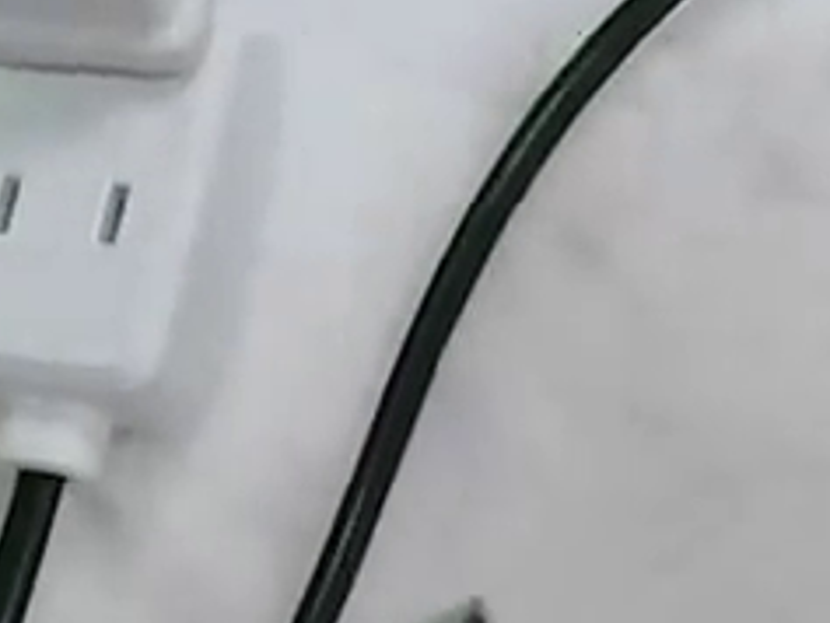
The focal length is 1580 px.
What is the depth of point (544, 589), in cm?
16.3
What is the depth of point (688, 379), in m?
0.17
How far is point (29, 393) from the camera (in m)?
0.15
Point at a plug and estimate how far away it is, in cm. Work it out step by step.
Location: (64, 316)
Edges: (47, 471), (95, 82)
Size in the image = sqrt((95 - 47)^2 + (471 - 82)^2) = 392 px
Real size: about 3.8 cm
Depth = focal length * real size / size in the image = 1580 * 3.8 / 392 = 15.3 cm
